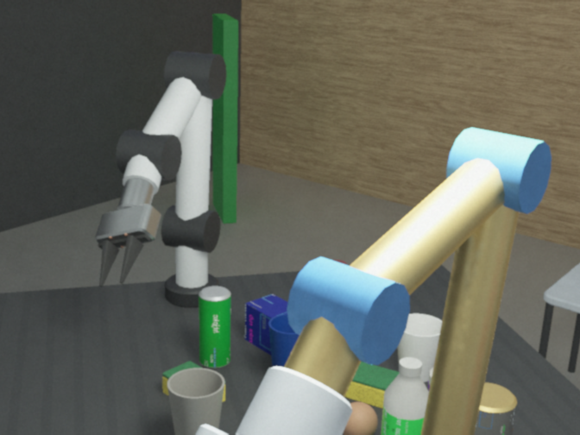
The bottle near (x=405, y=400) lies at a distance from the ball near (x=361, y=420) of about 0.4 feet.
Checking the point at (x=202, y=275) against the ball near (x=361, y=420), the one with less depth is the ball near (x=361, y=420).
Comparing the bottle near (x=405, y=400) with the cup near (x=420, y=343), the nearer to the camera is the bottle.
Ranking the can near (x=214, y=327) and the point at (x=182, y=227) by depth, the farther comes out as the point at (x=182, y=227).
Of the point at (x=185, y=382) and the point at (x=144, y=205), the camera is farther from the point at (x=144, y=205).
